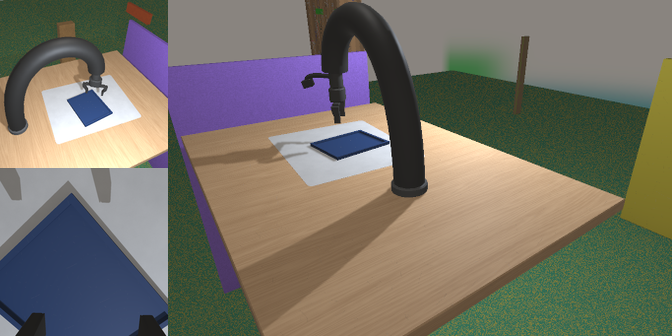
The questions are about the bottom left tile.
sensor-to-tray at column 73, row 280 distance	0.196 metres.
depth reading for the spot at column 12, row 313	0.212 metres.
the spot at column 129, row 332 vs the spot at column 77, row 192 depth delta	0.037 metres.
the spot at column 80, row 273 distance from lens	0.193 metres.
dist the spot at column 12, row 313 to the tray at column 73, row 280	0.092 metres.
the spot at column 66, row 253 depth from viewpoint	0.188 metres.
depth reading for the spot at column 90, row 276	0.193 metres.
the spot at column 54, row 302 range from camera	0.206 metres.
